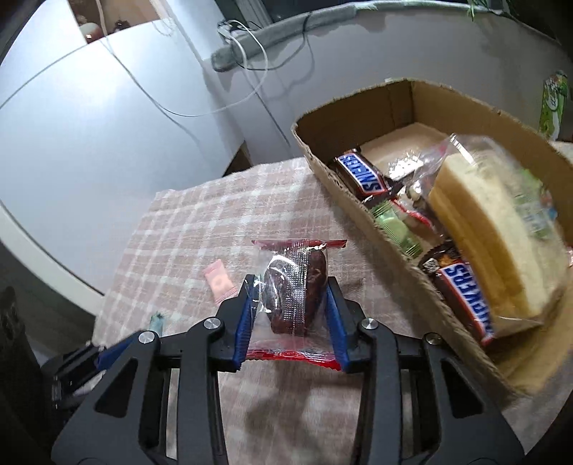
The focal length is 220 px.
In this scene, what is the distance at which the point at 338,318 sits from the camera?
8.4 cm

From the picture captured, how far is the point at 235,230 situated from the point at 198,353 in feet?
0.550

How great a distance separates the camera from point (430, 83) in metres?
0.162

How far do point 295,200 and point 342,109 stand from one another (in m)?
0.107

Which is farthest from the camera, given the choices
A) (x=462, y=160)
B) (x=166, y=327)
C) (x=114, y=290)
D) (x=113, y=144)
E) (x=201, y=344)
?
(x=113, y=144)

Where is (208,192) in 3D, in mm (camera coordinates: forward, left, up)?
(291, 110, 47)

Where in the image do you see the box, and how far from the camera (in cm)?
(362, 210), 9.8 cm

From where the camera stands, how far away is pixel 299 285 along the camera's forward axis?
0.104 metres

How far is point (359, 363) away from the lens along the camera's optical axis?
0.206 ft

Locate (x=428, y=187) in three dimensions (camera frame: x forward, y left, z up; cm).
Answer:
(10.8, -8.1, 2.2)

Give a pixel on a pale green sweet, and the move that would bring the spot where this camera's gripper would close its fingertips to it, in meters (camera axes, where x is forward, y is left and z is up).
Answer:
(394,226), offset (0.009, -0.071, 0.036)

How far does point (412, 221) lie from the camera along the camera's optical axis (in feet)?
0.450

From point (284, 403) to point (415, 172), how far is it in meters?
0.203

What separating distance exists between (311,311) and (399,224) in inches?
3.48

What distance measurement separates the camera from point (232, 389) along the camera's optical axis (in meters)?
0.120

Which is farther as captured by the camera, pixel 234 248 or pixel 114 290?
pixel 114 290

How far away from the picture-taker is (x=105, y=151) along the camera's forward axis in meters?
0.276

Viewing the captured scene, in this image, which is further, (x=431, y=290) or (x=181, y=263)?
(x=181, y=263)

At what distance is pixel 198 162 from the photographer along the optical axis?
50.3 centimetres
